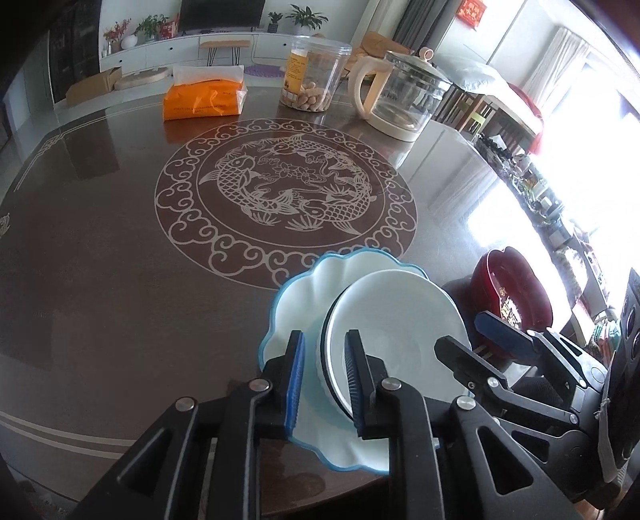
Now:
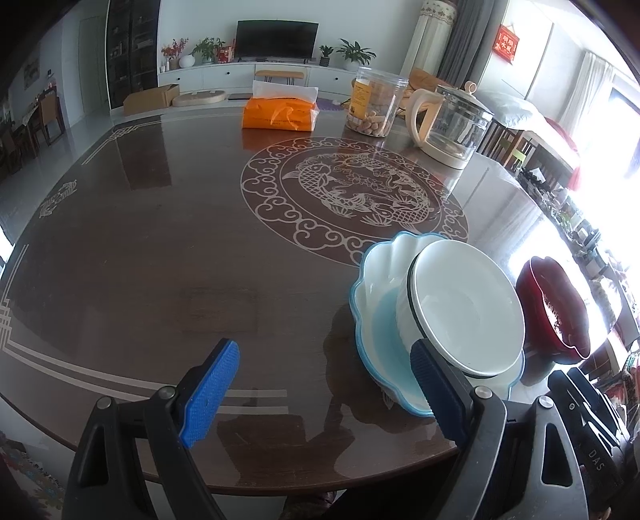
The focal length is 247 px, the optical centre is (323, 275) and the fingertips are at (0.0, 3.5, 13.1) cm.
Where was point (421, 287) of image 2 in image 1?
[340, 337]
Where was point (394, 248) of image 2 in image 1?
[316, 279]
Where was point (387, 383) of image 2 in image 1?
[306, 446]
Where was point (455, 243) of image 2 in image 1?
[387, 271]
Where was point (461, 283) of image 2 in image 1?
[395, 312]
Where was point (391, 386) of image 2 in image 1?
[311, 448]
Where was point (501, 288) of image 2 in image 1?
[443, 309]
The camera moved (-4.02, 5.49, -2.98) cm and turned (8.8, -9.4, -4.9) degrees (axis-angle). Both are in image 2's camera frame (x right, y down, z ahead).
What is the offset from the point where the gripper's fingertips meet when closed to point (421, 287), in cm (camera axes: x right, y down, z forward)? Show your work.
Match in image 1: (340, 337)
Lens distortion: small
Corrected for the turn = (340, 337) rotated by (-8.8, 9.4, 4.9) degrees = (376, 385)
Disparity in y = 385 - 287 = 98 px
Pixels from centre = 385 - 275 = 110 px
Depth = (focal length * move down - pixels from centre * move ahead) / disparity = (247 * 5.49 - 110 * (-2.98)) / 98 = (1356.03 - (-327.8)) / 98 = 1683.83 / 98 = 17.2 cm
Right of the camera ≈ 7.2 cm
Down from the camera ≈ 0.9 cm
Offset = (right, down, depth) - fingertips = (7.2, 0.9, 17.2) - (0.0, 3.5, 13.1) = (7.2, -2.6, 4.1) cm
Between the fingers? no
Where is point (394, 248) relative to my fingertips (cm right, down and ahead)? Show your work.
Match in image 1: (316, 279)
Lens distortion: small
Corrected for the turn = (316, 279) rotated by (-8.8, 9.4, 4.9) degrees = (355, 319)
Disparity in y = 319 - 248 = 71 px
Pixels from centre = 319 - 275 = 44 px
Depth = (focal length * move down - pixels from centre * move ahead) / disparity = (247 * 5.49 - 44 * (-2.98)) / 71 = (1356.03 - (-131.12)) / 71 = 1487.15 / 71 = 20.9 cm
Right of the camera ≈ 6.3 cm
Down from the camera ≈ -2.4 cm
Offset = (right, down, depth) - fingertips = (6.3, -2.4, 20.9) - (0.0, 3.5, 13.1) = (6.3, -5.9, 7.8) cm
Between the fingers? no
